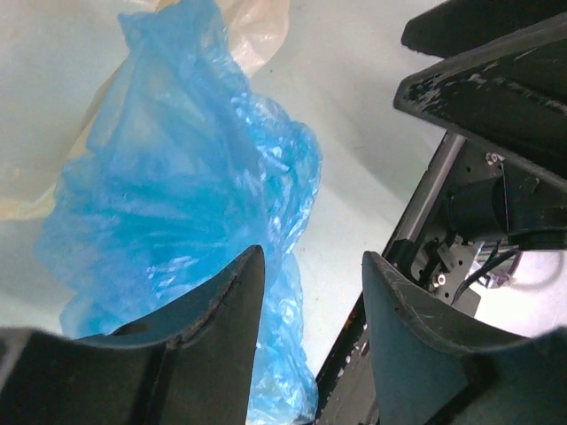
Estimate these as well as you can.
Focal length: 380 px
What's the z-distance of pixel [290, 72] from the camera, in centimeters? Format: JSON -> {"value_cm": 35}
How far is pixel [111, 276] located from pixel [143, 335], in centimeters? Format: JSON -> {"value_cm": 18}
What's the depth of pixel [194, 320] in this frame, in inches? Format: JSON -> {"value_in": 3}
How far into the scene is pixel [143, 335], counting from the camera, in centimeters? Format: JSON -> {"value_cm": 7}
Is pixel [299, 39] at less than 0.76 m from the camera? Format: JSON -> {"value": true}
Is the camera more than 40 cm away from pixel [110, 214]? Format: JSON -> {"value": false}
